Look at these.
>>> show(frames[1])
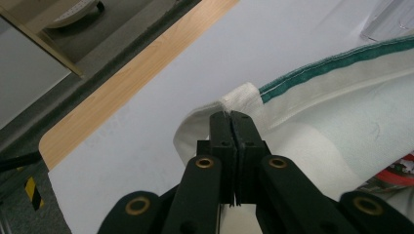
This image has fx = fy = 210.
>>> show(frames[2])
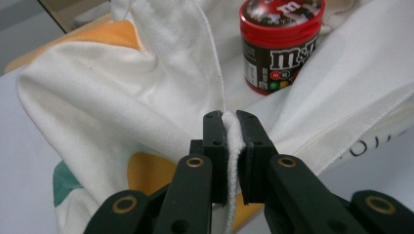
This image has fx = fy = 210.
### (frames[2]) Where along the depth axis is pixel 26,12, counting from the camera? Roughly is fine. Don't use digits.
one thousand forty-six millimetres

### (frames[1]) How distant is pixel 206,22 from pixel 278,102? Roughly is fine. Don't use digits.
three hundred thirty-five millimetres

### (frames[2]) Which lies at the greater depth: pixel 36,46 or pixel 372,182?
pixel 36,46

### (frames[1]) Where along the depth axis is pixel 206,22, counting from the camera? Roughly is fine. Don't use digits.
four hundred twenty-two millimetres

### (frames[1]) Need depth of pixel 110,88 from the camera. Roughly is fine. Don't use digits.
three hundred ninety-four millimetres

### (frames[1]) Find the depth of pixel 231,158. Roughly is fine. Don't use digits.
eighty millimetres

